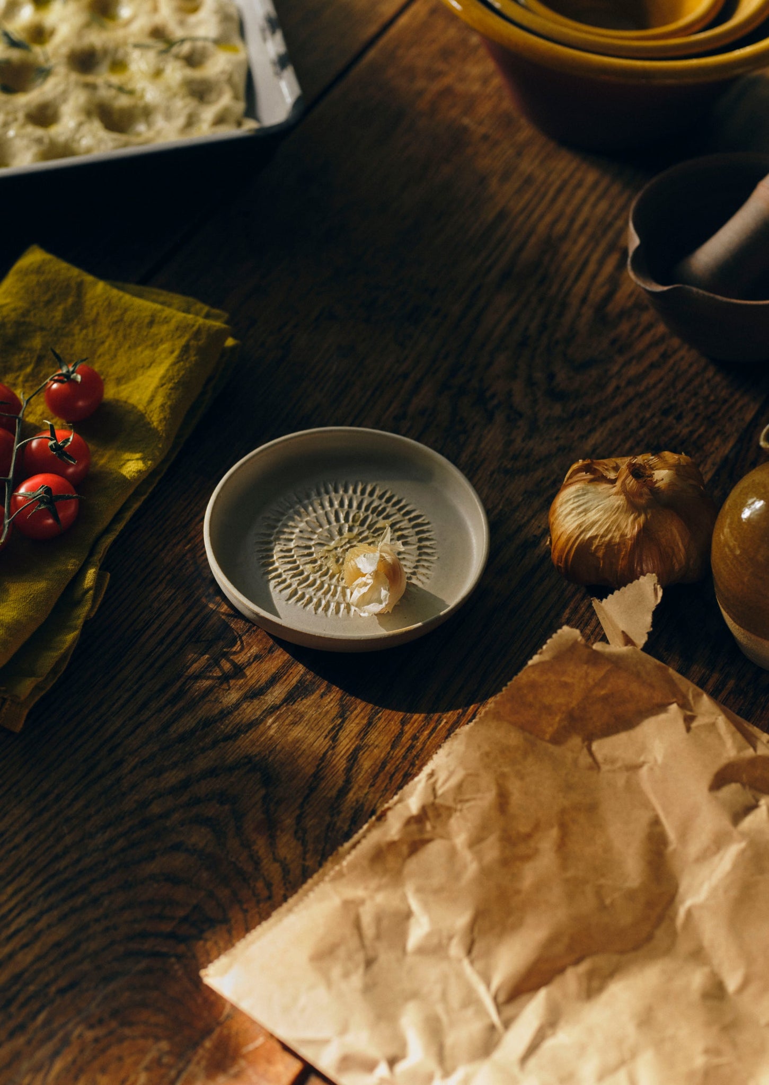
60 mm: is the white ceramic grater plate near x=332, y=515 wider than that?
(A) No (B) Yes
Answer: (B)
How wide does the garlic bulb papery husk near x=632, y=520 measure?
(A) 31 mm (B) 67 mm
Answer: (B)
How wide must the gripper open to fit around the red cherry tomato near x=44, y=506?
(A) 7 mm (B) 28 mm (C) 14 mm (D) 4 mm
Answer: (B)
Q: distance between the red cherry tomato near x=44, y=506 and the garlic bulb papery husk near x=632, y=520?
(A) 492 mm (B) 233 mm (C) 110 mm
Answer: (B)
